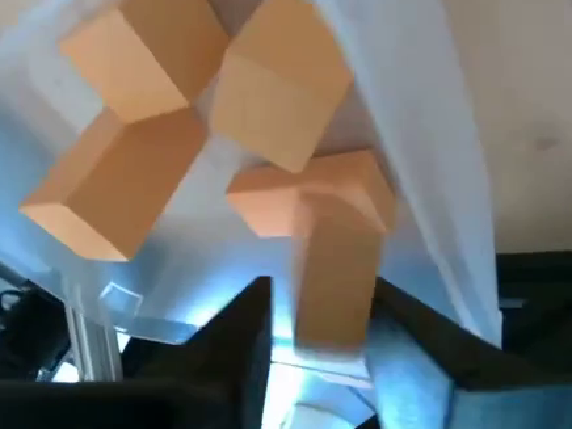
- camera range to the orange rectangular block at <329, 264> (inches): 3.7
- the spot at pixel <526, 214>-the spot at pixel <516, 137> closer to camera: spot at pixel <516, 137>
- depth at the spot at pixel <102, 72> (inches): 4.7
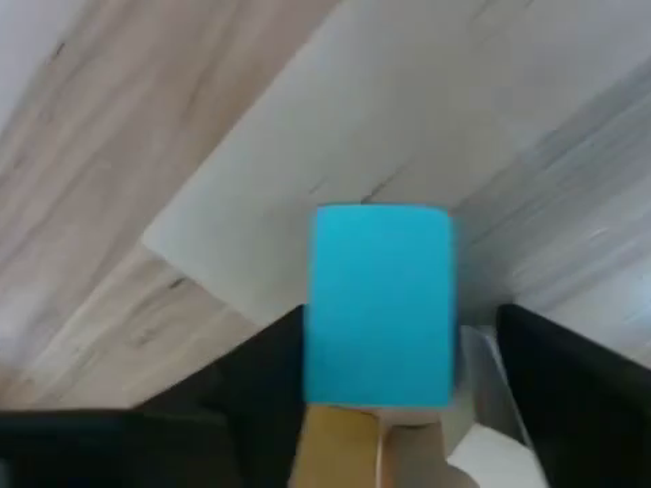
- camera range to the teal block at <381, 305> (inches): 3.6
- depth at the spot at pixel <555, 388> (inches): 3.0
